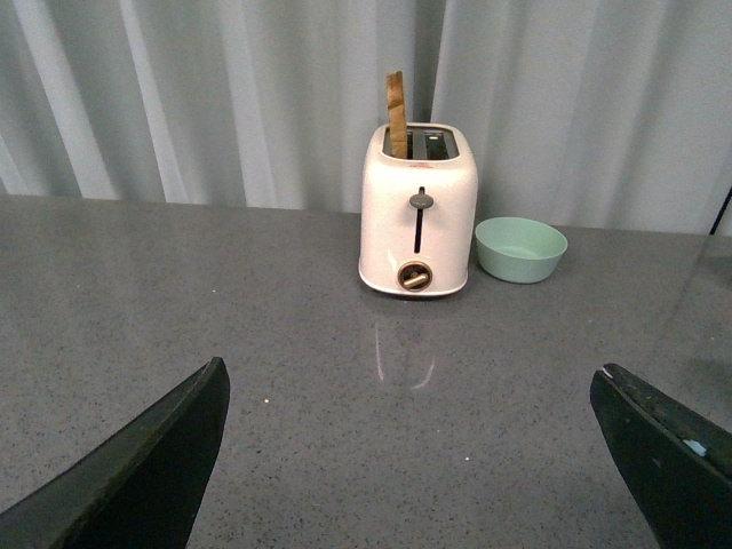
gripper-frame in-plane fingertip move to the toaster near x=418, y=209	right by 47 millimetres and down by 106 millimetres
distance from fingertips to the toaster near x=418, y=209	394 millimetres
